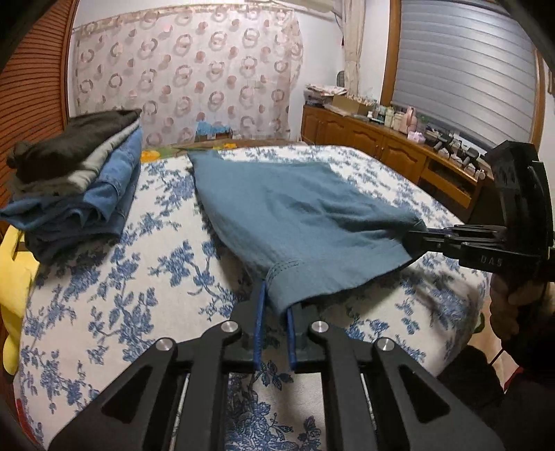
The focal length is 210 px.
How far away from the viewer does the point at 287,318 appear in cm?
9.0

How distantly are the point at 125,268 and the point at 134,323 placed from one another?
0.208 ft

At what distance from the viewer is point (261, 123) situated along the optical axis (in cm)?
198.7

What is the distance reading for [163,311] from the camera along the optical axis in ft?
0.464

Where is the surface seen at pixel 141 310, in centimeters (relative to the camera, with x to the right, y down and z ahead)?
(-10.8, 6.4, 13.7)

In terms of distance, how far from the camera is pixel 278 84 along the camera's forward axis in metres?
1.778

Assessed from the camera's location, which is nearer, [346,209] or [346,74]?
[346,209]

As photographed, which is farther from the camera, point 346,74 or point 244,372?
point 346,74

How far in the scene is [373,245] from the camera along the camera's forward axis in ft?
0.582

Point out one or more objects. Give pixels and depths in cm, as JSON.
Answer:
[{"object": "flowered bed cover", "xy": [139, 278], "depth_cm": 16.1}, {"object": "wooden sideboard", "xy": [399, 156], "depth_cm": 122.3}]

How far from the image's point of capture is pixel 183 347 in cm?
6.6

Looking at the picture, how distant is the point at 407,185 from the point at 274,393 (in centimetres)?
45.1

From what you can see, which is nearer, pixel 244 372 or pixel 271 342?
pixel 244 372

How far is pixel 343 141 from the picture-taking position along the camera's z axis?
170.4cm

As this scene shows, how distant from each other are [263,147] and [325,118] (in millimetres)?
1734

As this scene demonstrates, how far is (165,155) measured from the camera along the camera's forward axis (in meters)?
1.109

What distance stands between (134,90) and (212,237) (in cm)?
202.8

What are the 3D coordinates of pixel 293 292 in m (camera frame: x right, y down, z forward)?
(0.009, 0.032, 0.105)
